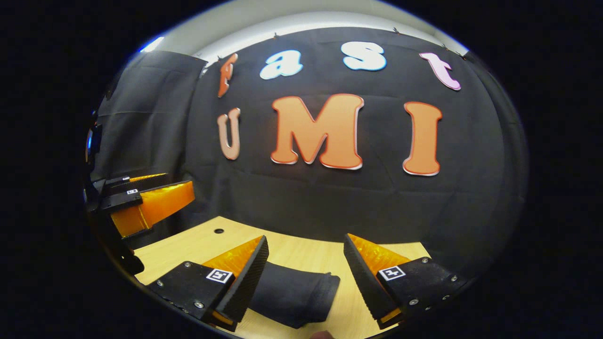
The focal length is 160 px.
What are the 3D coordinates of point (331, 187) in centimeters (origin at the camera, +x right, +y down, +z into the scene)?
(11.5, 6.1, 57.5)

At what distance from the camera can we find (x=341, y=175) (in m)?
0.55

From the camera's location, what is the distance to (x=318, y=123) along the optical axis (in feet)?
1.77

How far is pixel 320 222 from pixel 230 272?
1.949 feet

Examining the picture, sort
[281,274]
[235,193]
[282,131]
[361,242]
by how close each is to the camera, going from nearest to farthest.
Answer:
[361,242]
[281,274]
[282,131]
[235,193]

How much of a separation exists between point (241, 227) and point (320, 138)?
0.64 metres

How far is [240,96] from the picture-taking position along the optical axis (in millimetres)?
660

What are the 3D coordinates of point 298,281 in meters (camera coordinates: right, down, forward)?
(-0.010, 0.364, 0.340)

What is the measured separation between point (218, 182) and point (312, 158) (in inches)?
23.10

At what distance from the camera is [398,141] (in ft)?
1.48

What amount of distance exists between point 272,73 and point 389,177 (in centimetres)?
73.2

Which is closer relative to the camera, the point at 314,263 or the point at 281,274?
the point at 281,274

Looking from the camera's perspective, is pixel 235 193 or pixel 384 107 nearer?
pixel 384 107

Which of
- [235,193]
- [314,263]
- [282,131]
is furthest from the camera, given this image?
[235,193]

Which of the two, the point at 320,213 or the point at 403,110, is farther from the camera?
the point at 320,213

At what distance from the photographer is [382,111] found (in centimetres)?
44.8

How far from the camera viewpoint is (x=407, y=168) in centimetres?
45.5

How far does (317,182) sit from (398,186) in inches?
12.51

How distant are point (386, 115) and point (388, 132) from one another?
0.07 meters

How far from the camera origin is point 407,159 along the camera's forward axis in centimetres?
44.9

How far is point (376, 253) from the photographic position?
98mm

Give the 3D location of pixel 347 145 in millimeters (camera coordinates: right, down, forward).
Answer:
(164, -112, 519)

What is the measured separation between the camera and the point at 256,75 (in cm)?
60.4
